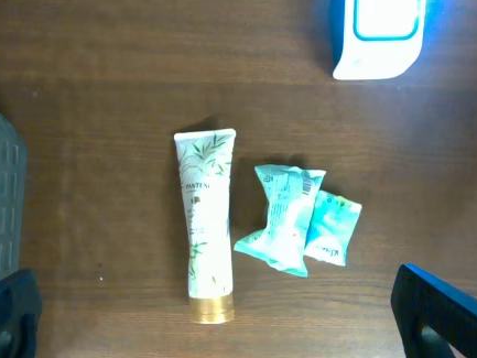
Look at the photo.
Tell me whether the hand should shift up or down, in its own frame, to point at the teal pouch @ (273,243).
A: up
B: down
B
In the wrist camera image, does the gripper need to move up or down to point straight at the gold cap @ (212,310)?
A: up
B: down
B
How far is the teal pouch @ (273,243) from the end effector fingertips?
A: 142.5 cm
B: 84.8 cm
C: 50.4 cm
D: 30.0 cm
D
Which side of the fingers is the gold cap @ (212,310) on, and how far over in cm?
left by 0.7 cm
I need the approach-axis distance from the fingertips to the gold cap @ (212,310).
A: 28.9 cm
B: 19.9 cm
B
